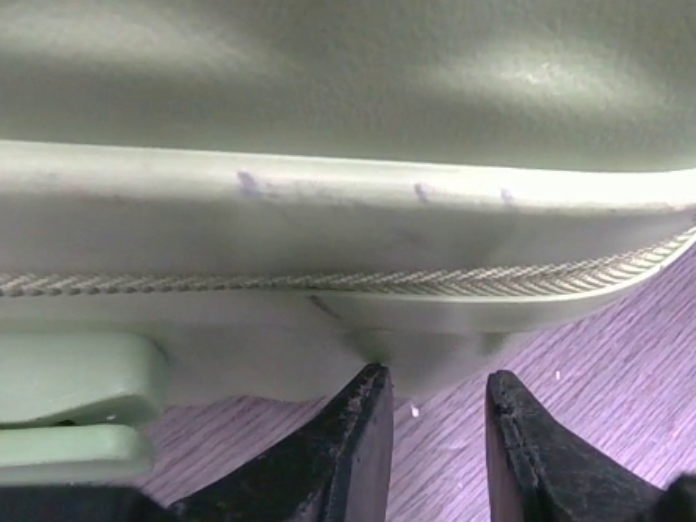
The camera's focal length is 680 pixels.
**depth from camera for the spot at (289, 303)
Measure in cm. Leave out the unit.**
10.4

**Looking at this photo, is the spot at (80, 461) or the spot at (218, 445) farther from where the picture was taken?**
spot at (218, 445)

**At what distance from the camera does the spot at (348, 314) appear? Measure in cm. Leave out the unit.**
10.8

